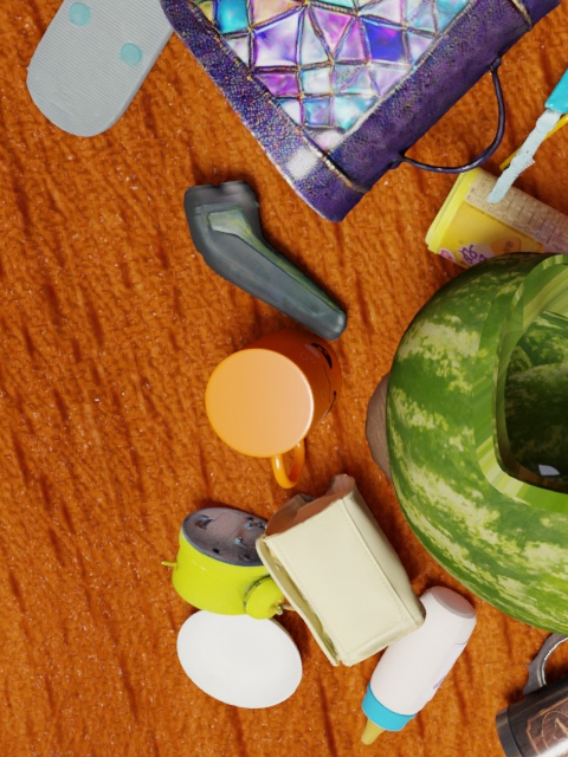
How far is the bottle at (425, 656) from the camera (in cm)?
86.1
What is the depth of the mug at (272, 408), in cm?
79.8
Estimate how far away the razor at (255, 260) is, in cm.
79.8
